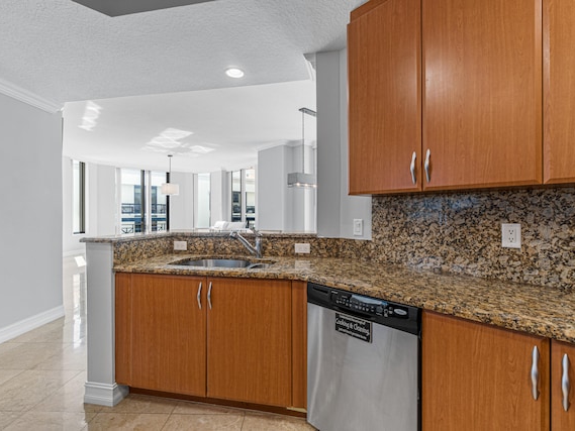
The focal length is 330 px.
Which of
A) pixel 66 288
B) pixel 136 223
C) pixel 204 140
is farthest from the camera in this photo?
pixel 136 223

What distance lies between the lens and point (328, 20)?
6.91ft

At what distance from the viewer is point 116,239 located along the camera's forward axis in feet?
7.01

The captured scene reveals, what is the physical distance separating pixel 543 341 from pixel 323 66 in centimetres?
219

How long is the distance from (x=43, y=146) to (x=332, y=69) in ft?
10.8

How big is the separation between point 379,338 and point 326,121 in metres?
1.63

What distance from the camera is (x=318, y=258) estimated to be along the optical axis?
7.78ft

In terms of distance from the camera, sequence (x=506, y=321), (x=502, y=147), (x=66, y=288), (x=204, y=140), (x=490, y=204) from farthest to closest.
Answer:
(x=204, y=140)
(x=66, y=288)
(x=490, y=204)
(x=502, y=147)
(x=506, y=321)

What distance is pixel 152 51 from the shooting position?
2568 mm

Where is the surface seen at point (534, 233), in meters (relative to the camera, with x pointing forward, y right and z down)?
(1.53, 1.16, 0.09)

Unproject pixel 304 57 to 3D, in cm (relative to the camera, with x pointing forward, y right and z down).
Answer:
(258, 14, -123)

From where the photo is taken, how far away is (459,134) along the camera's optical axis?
1.43 meters

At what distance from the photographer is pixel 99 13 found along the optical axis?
2.08 meters

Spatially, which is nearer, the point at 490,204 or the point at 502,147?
the point at 502,147

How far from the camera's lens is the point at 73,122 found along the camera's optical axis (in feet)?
17.5

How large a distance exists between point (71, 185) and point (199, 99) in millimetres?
5983

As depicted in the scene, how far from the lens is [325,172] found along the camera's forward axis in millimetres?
2496

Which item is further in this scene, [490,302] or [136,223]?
[136,223]

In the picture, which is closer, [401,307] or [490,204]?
[401,307]

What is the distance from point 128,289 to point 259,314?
864 mm

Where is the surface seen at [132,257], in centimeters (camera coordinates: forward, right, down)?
(231, -106, 29)

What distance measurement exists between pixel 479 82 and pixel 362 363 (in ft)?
4.38

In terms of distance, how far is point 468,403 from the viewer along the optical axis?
118cm
